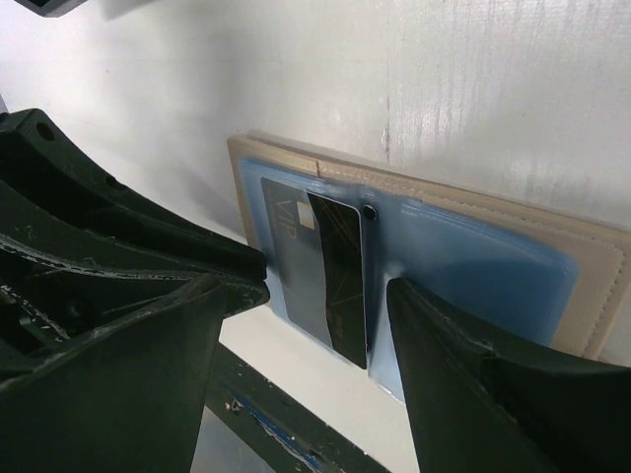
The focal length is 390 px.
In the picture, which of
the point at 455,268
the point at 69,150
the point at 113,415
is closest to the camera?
the point at 113,415

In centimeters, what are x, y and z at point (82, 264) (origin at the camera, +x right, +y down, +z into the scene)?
(-8.3, 1.1, 13.8)

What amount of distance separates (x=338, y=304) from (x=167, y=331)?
97 mm

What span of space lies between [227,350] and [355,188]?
221 mm

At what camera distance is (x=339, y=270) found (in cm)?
16.3

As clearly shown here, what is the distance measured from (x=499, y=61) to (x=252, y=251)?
5.33 inches

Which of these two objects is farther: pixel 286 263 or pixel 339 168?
pixel 286 263

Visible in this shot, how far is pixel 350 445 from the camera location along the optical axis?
24.1cm

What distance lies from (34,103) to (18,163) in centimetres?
33.5

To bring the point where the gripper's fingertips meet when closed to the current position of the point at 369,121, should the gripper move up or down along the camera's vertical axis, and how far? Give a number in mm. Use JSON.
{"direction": "up", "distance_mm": 57}

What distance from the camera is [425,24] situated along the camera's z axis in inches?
4.26

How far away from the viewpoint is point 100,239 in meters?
0.15

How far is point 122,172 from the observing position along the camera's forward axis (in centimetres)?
30.9

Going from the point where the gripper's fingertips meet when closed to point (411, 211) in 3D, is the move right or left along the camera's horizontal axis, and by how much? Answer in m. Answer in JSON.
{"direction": "right", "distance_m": 0.036}

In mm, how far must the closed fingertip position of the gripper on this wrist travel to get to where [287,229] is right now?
36

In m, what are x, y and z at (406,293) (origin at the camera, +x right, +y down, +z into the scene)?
(0.030, 0.019, 0.123)

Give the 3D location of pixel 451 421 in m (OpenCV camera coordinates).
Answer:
(0.030, 0.041, 0.083)

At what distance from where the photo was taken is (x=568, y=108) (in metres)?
0.09

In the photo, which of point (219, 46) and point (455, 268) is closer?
point (455, 268)

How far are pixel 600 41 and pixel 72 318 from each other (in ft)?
0.63

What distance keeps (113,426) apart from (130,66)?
8.84 inches

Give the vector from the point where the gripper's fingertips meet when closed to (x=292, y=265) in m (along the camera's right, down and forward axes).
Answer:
(-0.007, -0.003, 0.037)

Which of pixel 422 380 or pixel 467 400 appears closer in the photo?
pixel 467 400

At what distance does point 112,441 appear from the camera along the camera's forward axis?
2.70 inches

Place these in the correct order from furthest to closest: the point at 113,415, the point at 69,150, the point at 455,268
the point at 69,150, the point at 455,268, the point at 113,415

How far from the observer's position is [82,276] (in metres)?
0.15

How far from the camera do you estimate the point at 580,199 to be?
100 millimetres
